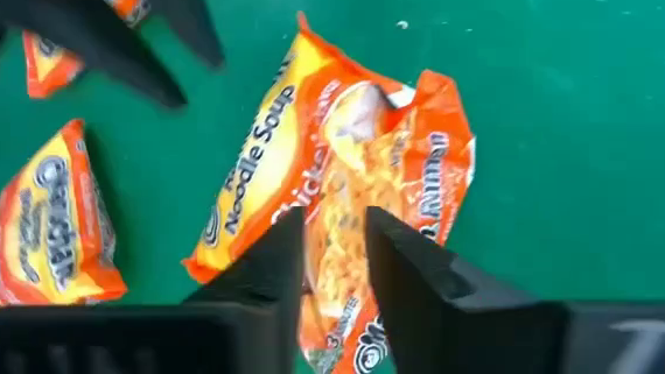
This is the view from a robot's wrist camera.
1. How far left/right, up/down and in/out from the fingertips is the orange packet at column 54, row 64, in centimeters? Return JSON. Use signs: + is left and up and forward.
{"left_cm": 19.8, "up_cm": 2.6, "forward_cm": 19.0}
